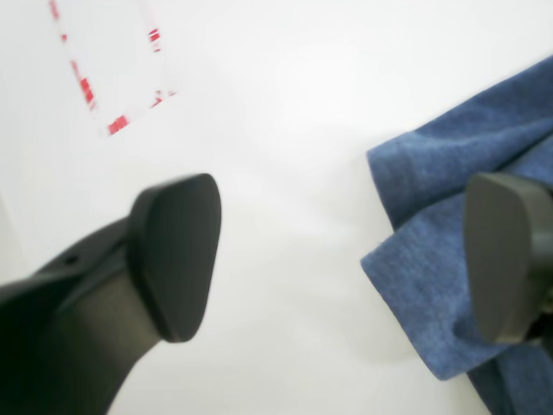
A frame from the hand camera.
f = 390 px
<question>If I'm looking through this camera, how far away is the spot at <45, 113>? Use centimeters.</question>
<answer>approx. 35.7 cm</answer>
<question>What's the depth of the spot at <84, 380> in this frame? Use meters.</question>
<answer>approx. 0.073 m</answer>
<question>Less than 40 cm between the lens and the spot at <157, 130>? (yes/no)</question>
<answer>yes</answer>
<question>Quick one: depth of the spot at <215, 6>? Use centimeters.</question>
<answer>approx. 24.9 cm</answer>
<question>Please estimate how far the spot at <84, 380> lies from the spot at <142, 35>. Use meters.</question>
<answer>approx. 0.263 m</answer>
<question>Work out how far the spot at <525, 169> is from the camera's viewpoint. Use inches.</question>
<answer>approx. 5.8 in</answer>
